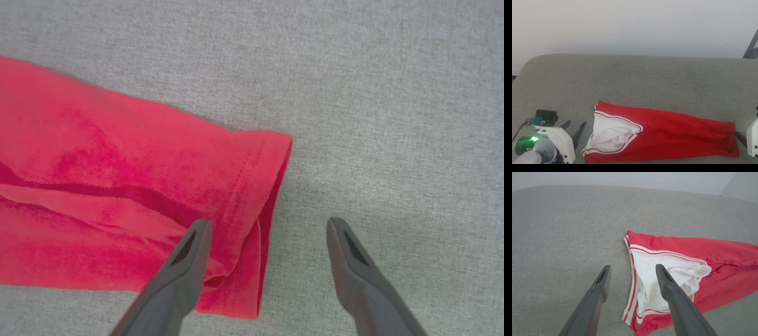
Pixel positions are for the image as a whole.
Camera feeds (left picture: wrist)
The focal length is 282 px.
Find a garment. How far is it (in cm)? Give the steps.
Location: (67, 166)
Opposite edges: (54, 287), (93, 86)
Span in the image = √((93 - 54)² + (287 - 86)²) = 205 px
Real span ≈ 11.5 cm
Depth = focal length · real span / span in the image = 282 · 11.5 / 205 = 15.8 cm
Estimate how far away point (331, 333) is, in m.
0.155
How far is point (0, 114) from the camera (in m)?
0.151
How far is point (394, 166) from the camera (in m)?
0.163
